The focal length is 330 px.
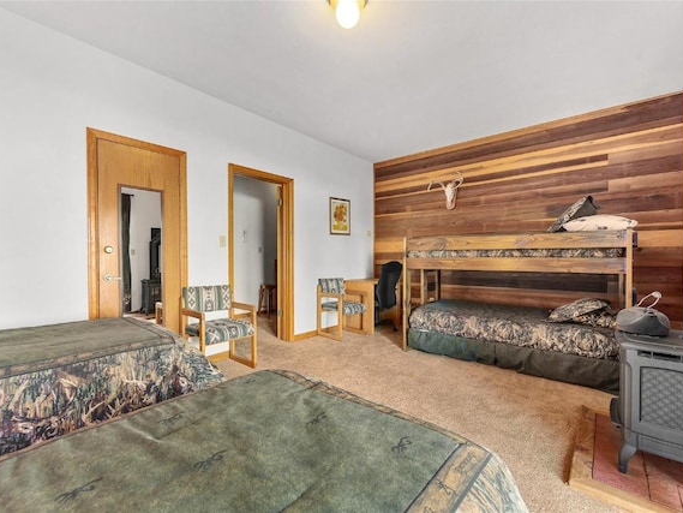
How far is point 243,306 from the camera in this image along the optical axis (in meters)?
3.22

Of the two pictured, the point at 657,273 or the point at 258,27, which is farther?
the point at 657,273

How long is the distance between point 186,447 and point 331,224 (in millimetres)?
3923

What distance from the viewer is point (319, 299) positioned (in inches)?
174

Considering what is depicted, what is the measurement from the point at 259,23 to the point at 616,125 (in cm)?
360

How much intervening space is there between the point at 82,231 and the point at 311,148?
2.71 metres

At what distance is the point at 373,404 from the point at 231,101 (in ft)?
10.9

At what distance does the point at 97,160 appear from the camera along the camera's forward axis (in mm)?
2611

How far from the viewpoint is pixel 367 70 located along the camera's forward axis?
2702mm

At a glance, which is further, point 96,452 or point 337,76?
point 337,76

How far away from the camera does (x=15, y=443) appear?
1376mm

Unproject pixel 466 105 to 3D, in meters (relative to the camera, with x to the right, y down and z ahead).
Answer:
(1.29, -1.55, 3.30)

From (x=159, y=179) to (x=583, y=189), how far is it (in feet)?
14.3

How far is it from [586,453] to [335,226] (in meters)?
3.62

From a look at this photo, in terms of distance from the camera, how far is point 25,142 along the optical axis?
228cm

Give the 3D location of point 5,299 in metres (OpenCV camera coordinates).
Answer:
(-2.19, 0.28, 2.20)

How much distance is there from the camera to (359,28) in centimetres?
220

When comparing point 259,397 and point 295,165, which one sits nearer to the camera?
point 259,397

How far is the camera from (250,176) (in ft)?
12.4

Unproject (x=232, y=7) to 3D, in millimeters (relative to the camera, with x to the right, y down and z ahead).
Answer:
(-678, -1553, 2056)

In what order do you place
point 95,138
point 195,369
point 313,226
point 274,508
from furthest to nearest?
point 313,226 → point 95,138 → point 195,369 → point 274,508

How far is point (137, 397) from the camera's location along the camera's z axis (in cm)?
167

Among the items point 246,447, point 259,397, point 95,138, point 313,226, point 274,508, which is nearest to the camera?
point 274,508
